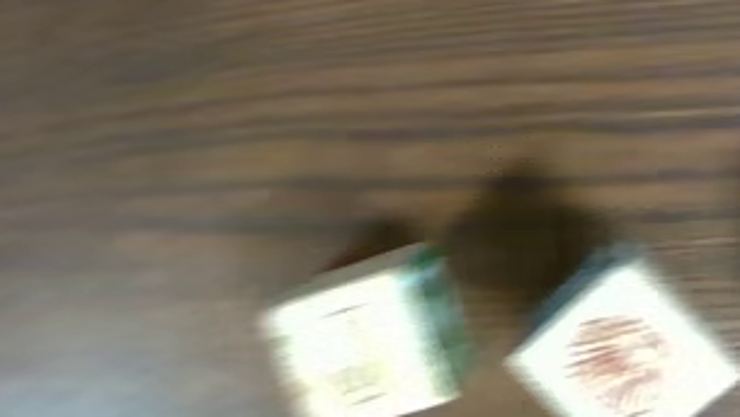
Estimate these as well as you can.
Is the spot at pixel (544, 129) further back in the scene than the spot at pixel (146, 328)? no
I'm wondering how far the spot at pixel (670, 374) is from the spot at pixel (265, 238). Roughly 9.9 cm.
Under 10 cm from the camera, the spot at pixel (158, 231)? no
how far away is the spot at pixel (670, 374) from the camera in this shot Close to 14.3 cm.
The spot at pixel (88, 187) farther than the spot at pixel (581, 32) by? 3.7 cm behind.
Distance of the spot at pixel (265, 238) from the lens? Roughly 19.4 cm.
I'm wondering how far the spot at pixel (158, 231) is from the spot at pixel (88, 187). Somewhere around 2.2 cm.
